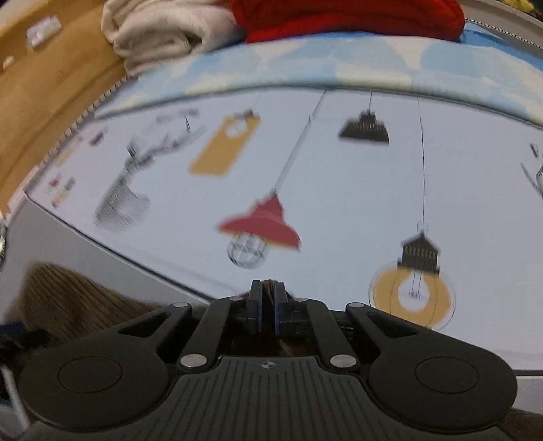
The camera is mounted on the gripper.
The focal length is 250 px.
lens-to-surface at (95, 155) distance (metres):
0.468
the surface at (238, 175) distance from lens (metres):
0.278
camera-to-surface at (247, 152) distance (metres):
0.297
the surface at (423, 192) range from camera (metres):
0.201
